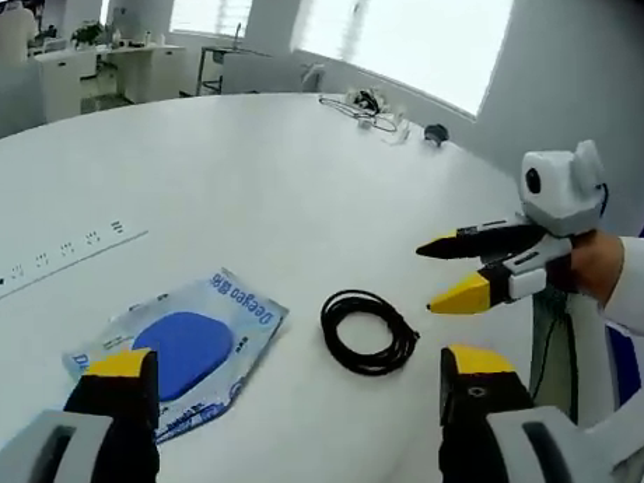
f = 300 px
I need to know if the white round table near (235, 185) is closer than 40 inches to the camera. (yes/no)
Yes.
Depth to the flat blue-and-white packet near (179, 350), please. Report lengths in inches. Digits only.
9.5
how far away is the socket strip near (53, 262) from the camera in this shot
Report lengths in inches. Digits only.
10.2
What's the front-to-back distance from the surface at (468, 237) to the surface at (195, 72), relative to the camera (inches)? Digits only.
102.8
